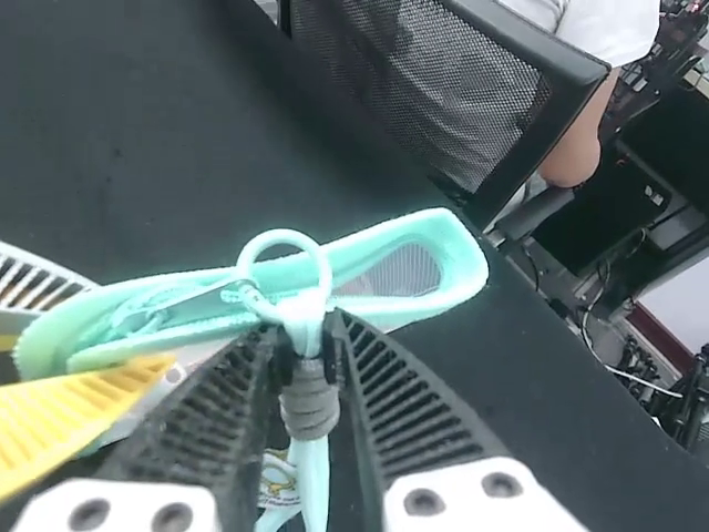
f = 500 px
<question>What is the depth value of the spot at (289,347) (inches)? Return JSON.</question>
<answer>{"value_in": 4.8}</answer>
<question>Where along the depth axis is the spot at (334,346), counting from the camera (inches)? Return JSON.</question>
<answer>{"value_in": 4.5}</answer>
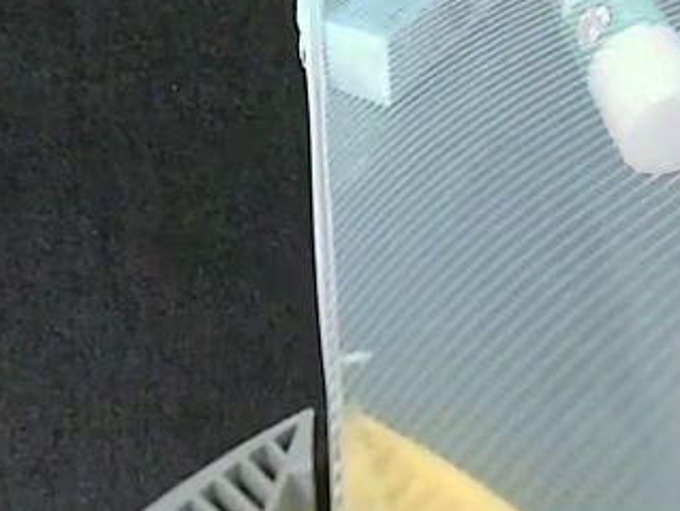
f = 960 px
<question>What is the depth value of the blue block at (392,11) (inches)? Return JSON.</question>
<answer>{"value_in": 9.2}</answer>
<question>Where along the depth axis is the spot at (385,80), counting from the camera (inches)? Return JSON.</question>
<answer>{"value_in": 9.1}</answer>
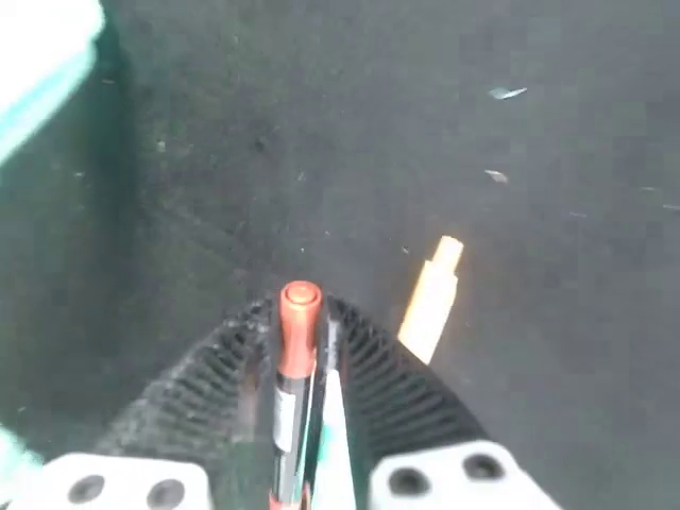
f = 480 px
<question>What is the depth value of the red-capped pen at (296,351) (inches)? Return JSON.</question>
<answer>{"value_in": 5.0}</answer>
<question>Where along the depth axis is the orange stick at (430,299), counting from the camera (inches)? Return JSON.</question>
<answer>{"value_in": 7.0}</answer>
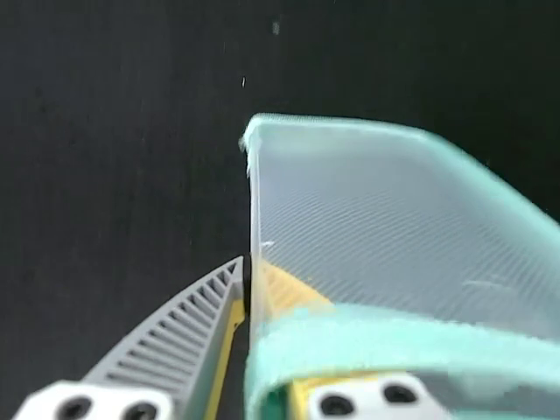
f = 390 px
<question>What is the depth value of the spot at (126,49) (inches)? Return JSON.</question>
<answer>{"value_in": 12.4}</answer>
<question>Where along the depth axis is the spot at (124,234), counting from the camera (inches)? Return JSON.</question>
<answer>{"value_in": 11.4}</answer>
